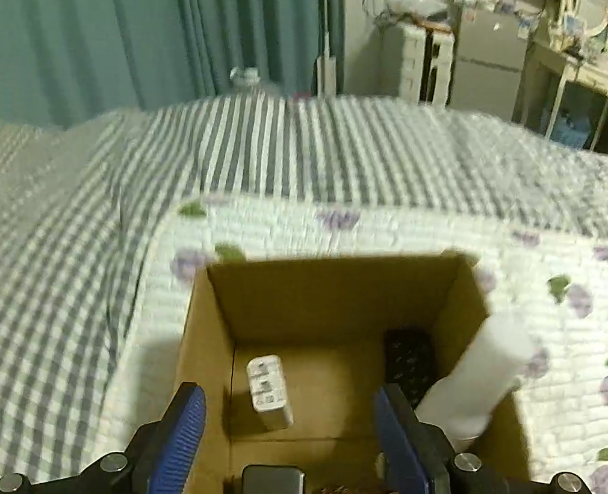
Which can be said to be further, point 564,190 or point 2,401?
point 564,190

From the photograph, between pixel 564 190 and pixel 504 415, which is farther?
pixel 564 190

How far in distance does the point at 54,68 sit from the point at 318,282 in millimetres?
1167

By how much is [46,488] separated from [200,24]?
2.307 metres

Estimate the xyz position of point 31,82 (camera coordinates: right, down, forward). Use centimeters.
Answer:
(-78.2, -52.4, 79.7)

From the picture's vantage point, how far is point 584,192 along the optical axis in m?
0.463

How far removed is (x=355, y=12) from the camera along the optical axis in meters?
1.792

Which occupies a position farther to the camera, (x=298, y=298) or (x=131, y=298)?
(x=131, y=298)

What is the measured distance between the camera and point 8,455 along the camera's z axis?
0.562 ft

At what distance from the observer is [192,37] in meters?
1.857

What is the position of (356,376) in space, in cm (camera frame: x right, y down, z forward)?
(4.3, 10.3, 28.2)

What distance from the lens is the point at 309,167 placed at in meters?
0.452

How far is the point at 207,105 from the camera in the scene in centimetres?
56.7

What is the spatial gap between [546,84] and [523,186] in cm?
189.4

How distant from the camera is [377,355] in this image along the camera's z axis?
0.962ft

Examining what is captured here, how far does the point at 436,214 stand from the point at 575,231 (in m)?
0.214

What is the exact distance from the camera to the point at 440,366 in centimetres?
26.8
